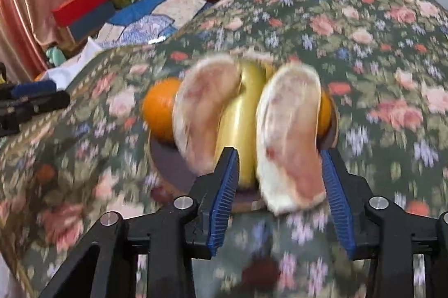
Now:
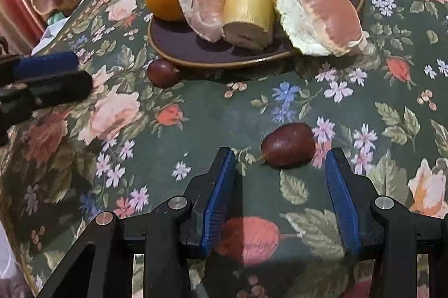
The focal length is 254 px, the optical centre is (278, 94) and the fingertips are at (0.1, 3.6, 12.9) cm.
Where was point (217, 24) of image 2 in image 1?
[208, 165]
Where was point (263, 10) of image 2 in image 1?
[246, 161]
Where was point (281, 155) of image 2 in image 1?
[255, 282]
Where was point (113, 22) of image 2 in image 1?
[114, 117]
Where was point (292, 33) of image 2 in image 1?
[268, 191]
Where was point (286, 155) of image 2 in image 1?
[259, 282]
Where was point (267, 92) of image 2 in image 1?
[247, 228]
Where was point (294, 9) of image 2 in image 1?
[271, 171]
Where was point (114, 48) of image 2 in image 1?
[117, 152]
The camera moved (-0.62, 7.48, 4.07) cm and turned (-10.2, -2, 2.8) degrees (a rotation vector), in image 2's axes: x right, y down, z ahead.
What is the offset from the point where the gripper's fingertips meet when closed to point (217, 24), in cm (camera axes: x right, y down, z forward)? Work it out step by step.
In image 1: (208, 165)
Lens distortion: too large to triangulate
Depth by eye ≈ 17.1 cm
Right of the camera ≈ -4.3 cm
Down from the camera ≈ -4.9 cm
Offset = (right, down, depth) − fingertips = (-4.3, -4.9, 17.1) − (0.1, 3.6, 12.9) = (-4.4, -8.5, 4.2) cm
Would closing now pinch that exact spot? no
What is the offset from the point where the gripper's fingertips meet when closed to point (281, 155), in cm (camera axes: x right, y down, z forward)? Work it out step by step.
In image 1: (255, 282)
Lens distortion: too large to triangulate
Depth by eye ≈ 12.0 cm
Right of the camera = (x − centre x) × depth / focal length = (281 − 278) × 12.0 / 254 = 0.1 cm
Down from the camera = (y − centre y) × depth / focal length = (155 − 94) × 12.0 / 254 = 2.9 cm
Offset = (right, down, depth) − fingertips = (0.1, 2.9, 12.0) − (0.1, 3.6, 12.9) = (0.0, -0.7, -0.9) cm
Would closing now pinch that exact spot? yes
